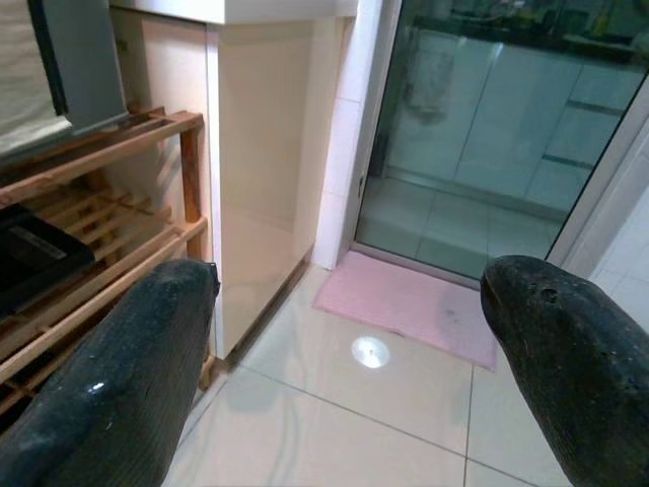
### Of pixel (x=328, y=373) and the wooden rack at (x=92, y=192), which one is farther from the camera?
Pixel (x=328, y=373)

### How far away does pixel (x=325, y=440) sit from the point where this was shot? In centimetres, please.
Approx. 83.2 cm

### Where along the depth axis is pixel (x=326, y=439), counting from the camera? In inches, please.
Approx. 32.8 in

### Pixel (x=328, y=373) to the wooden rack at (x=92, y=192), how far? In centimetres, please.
Approx. 62.3 cm

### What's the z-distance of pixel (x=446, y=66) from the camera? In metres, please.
Approx. 1.099 m

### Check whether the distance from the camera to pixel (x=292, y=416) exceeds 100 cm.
No

